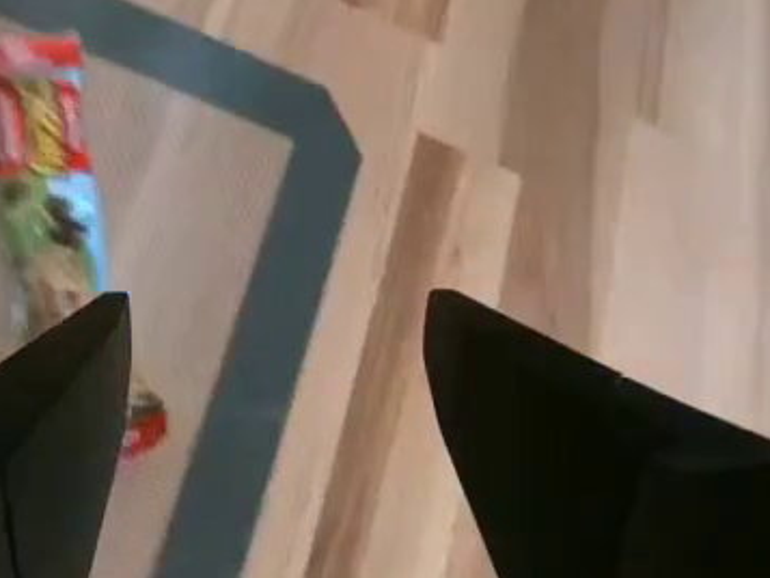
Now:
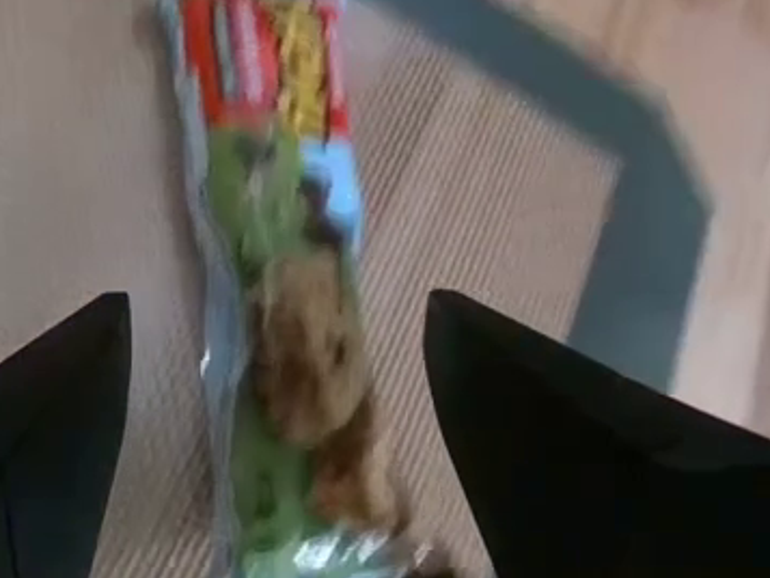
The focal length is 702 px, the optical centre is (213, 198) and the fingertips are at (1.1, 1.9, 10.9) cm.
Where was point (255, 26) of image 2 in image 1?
[13, 119]
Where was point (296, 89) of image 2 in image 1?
[45, 144]
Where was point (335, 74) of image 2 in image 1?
[72, 128]
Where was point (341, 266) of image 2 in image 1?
[79, 250]
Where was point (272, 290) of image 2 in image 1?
[34, 271]
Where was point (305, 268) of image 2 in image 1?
[50, 256]
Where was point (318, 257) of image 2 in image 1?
[58, 254]
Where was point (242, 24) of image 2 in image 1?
[5, 119]
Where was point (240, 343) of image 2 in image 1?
[22, 301]
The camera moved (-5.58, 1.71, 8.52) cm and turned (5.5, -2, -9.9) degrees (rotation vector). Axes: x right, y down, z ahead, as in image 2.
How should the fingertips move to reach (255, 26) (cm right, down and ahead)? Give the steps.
In image 1: (13, 119)
Lens distortion: small
Without the rotation = (13, 119) rotated by (-5.5, 2, 9.9) degrees = (51, 156)
Disparity in x = 51 - 255 = -204 px
Pixels from centre = 51 - 213 = -162 px
Depth = (focal length * move right - pixels from centre * move ahead) / disparity = (702 * (-5.58) - (-162) * 8.52) / (-204) = (-3917.16 - (-1380.24)) / (-204) = -2536.92 / (-204) = 12.4 cm
Right of the camera = (x - centre x) * depth / focal length = (255 - 213) * 12.4 / 702 = 0.7 cm
Down from the camera = (y - centre y) * depth / focal length = (26 - 198) * 12.4 / 702 = -3.0 cm
From the fingertips = (right, down, depth) - fingertips = (0.7, -3.0, 12.4) - (1.1, 1.9, 10.9) = (-0.4, -4.9, 1.5) cm
Between the fingers? no
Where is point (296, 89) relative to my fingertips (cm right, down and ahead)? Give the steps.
In image 1: (45, 144)
Lens distortion: small
Without the rotation = (45, 144) rotated by (-5.5, 2, 9.9) degrees = (77, 186)
Disparity in x = 77 - 296 = -219 px
Pixels from centre = 77 - 213 = -136 px
Depth = (focal length * move right - pixels from centre * move ahead) / disparity = (702 * (-5.58) - (-136) * 8.52) / (-219) = (-3917.16 - (-1158.72)) / (-219) = -2758.44 / (-219) = 12.6 cm
Right of the camera = (x - centre x) * depth / focal length = (296 - 213) * 12.6 / 702 = 1.5 cm
Down from the camera = (y - centre y) * depth / focal length = (89 - 198) * 12.6 / 702 = -2.0 cm
From the fingertips = (right, down, depth) - fingertips = (1.5, -2.0, 12.6) - (1.1, 1.9, 10.9) = (0.4, -3.9, 1.7) cm
Between the fingers? no
